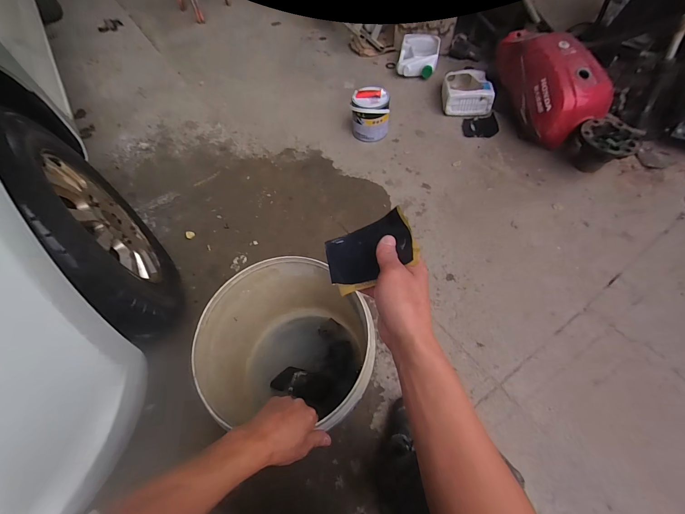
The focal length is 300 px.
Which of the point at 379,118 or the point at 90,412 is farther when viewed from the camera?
the point at 379,118

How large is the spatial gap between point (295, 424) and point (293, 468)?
403 millimetres

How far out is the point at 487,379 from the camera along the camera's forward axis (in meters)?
0.78

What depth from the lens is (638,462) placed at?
0.72 meters

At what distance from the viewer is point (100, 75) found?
5.524ft

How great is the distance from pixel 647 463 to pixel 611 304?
0.40 meters

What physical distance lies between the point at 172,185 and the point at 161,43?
137.8cm

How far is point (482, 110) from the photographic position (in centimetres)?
130.4

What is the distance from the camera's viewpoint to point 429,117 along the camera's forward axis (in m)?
1.40

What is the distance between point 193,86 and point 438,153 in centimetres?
136.4

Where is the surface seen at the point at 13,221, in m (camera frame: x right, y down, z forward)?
(-0.440, -0.047, 0.396)

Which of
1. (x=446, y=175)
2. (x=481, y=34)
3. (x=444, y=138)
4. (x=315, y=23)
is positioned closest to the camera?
(x=446, y=175)

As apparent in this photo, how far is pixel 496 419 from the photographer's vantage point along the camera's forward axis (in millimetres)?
745

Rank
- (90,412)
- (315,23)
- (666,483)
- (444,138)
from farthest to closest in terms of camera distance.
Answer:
(315,23), (444,138), (666,483), (90,412)

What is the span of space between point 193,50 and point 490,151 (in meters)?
1.91

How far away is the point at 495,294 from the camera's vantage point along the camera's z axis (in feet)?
2.92

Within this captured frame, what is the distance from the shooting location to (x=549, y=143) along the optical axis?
1.15m

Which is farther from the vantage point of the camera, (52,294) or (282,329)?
(282,329)

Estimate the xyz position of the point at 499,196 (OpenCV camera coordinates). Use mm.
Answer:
(565, -217, 1066)

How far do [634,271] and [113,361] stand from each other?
1.34 meters

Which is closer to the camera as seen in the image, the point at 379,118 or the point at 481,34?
the point at 379,118

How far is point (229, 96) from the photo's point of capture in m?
1.58

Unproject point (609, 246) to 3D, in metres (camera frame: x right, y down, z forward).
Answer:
(0.848, -0.034, 0.938)
